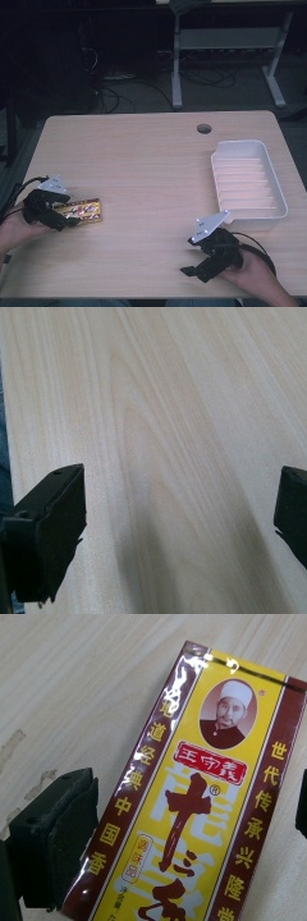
- excess range of the packet at (202,806) relative to point (55,861): 3.9 centimetres
- point-to-point distance the packet at (202,806)–point (187,796): 0.7 centimetres
- distance from camera to point (196,691): 11.8 centimetres
- point (171,789) distance from viewpoint: 10.9 centimetres
